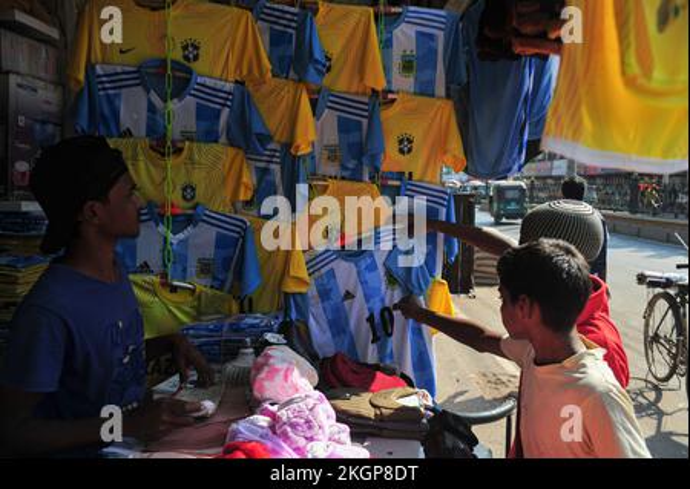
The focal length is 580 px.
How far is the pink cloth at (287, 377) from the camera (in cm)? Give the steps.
Edge pixels: (250, 375), (317, 375)
True size: about 27.0 cm
Size in the image = 317 - 250 = 67 px
Depth = focal length * true size / size in the image = 580 * 27.0 / 67 = 233.7 cm
